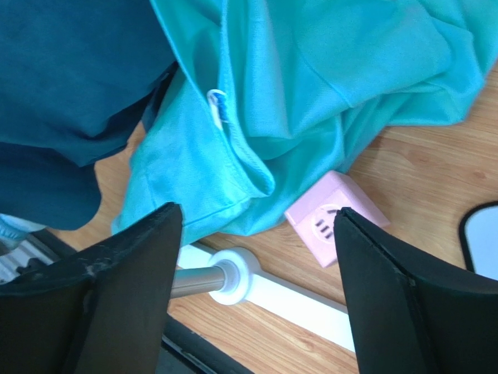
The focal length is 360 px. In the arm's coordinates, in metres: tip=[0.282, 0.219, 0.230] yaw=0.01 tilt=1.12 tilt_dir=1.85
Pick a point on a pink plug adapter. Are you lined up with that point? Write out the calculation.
Pink plug adapter: at (335, 193)
Spot straight below the gripper: (372, 223)
Gap right in the image ≈ -0.015 m
Gap up in the image ≈ 0.024 m
Image right, in the arm's axes = (cos(yaw), sin(yaw)) = (cos(0.01), sin(0.01)) = (1.000, 0.010)
Image up, in the arm's axes = (-sin(yaw), cos(yaw)) = (-0.010, 1.000)
Move = gap right × image right + gap up × image up = -0.015 × (1.000, 0.010) + 0.024 × (-0.010, 1.000) = (-0.015, 0.024) m
New position = tip + move = (0.282, 0.219) + (-0.015, 0.024) = (0.267, 0.243) m
Distance to move = √((-0.015)² + 0.024²) = 0.028 m
Lined up (within 0.02 m)? 0.028 ≥ 0.02, so no
